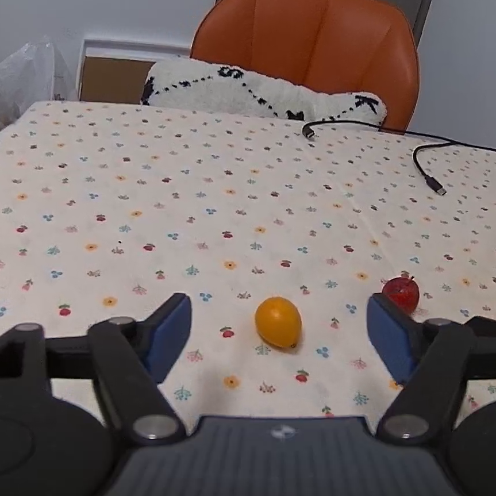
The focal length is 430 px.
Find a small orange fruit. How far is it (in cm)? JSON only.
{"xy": [279, 322], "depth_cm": 21.6}
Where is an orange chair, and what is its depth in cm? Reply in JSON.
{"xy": [309, 46], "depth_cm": 90.4}
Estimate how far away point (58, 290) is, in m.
0.215
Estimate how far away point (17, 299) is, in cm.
20.0
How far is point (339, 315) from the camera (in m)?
0.253
